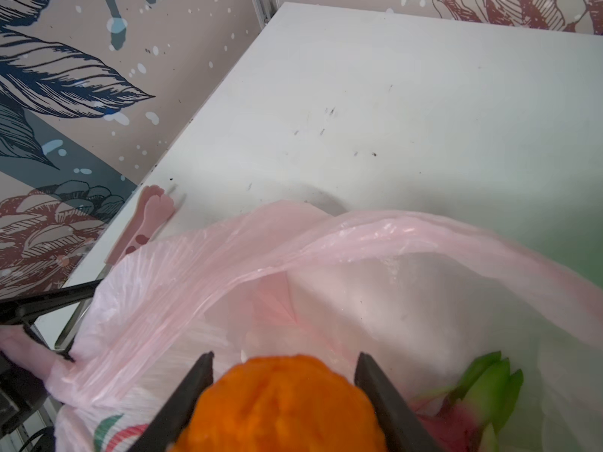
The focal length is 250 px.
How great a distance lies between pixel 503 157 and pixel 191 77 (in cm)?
53.2

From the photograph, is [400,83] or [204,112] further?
[204,112]

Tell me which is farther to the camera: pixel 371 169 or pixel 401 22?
pixel 401 22

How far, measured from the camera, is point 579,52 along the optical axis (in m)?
0.34

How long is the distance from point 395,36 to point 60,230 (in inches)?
24.91

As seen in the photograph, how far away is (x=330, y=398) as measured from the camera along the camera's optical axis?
7.1 cm

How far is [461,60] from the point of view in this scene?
1.225ft

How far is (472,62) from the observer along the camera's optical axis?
1.208ft

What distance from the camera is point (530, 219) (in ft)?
0.92

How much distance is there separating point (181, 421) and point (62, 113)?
0.47 meters

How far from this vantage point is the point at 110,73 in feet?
1.24

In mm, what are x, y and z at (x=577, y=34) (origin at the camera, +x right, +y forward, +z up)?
(359, 350, 235)

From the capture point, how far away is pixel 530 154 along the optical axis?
0.997ft

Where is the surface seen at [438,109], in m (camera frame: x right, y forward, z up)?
(0.183, 0.351, 0.148)

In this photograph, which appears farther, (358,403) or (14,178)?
(14,178)

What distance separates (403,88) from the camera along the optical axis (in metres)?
0.38

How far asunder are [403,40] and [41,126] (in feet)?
1.82

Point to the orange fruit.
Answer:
[279, 407]
